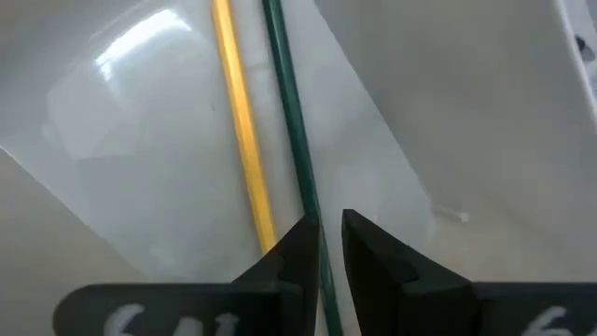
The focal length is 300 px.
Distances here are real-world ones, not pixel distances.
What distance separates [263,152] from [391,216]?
0.239 feet

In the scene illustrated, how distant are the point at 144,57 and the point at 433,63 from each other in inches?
3.99

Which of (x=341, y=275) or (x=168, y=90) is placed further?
(x=341, y=275)

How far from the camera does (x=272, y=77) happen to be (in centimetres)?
12.5

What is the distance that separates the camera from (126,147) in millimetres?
114

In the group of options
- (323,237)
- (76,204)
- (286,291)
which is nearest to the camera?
(286,291)

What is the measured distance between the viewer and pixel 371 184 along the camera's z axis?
0.483 feet

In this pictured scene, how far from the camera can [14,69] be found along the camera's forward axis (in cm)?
9.8

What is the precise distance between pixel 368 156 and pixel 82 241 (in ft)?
0.406

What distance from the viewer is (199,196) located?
12.4 cm

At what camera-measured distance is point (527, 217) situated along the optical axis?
105 millimetres

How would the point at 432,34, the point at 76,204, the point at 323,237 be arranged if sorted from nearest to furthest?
the point at 432,34 < the point at 76,204 < the point at 323,237

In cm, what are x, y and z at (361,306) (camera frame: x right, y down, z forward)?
(1.7, 3.8, 8.4)

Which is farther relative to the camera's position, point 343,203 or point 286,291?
point 343,203

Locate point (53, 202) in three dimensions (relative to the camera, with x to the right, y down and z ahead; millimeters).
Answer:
(-90, 11, 108)

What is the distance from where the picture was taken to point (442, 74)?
3.74 inches

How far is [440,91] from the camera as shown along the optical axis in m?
0.100

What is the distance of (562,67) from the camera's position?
0.227 feet

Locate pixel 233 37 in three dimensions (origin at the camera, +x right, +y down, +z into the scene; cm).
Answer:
(-2.6, -5.1, 11.5)

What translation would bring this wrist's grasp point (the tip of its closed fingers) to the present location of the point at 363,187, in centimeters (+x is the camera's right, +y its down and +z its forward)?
(2.0, -1.1, 3.6)

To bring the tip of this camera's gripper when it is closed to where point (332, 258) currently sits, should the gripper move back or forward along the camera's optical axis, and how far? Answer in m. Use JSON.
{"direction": "forward", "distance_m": 0.037}

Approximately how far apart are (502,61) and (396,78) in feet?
0.134

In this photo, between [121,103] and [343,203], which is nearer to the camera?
[121,103]

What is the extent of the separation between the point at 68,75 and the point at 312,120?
0.092 metres

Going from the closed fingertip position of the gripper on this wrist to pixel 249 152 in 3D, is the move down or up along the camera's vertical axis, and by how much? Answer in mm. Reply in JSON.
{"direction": "up", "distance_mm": 26}

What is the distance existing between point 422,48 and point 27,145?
13.7 centimetres

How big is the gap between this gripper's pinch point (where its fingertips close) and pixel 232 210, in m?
0.044
